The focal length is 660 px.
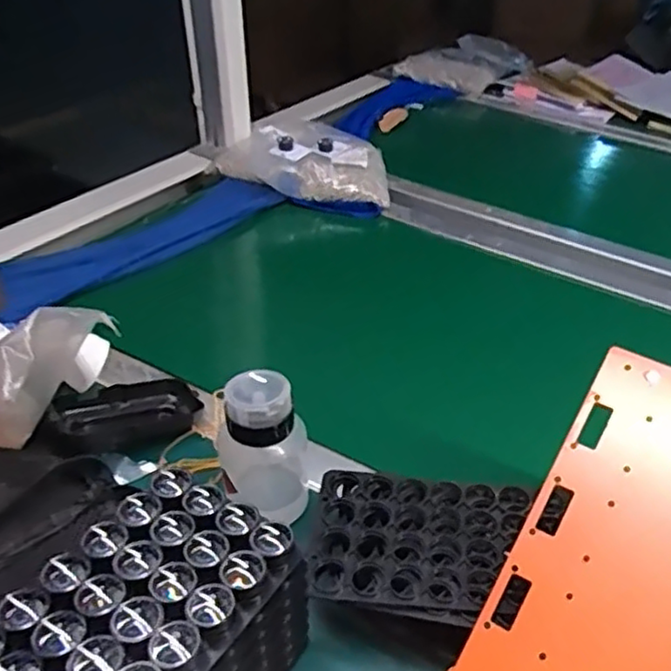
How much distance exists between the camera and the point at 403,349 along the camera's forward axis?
3.081 feet

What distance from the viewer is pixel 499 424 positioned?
897mm

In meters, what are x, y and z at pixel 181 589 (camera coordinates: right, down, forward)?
(-0.074, 0.125, 0.326)

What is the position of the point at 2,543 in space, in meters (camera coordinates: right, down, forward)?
(-0.209, 0.133, 0.438)

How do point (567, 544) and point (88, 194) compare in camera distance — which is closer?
point (567, 544)

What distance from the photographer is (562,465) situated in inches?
15.29

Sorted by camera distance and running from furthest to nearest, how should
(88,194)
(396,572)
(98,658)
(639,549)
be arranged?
(88,194), (396,572), (639,549), (98,658)

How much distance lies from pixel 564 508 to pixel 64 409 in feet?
1.277

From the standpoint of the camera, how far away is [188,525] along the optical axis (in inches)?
14.11

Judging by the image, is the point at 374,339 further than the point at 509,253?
Yes

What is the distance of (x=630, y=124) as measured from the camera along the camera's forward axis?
47.95 inches

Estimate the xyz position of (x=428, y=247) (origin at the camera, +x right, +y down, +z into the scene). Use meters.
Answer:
(0.129, -0.117, 0.905)

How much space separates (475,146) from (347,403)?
1.992ft

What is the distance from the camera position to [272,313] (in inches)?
37.47

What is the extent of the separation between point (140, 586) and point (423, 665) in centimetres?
19.0

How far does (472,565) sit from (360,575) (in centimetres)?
7.1

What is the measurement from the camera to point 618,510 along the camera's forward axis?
1.208 feet

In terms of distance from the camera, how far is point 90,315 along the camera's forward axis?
1.644 ft

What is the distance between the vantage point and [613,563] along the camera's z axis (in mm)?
355

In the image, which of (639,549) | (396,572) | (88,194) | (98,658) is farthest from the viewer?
(88,194)

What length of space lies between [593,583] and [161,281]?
62.3cm

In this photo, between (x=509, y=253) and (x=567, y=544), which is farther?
(x=509, y=253)

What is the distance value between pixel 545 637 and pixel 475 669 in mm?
43
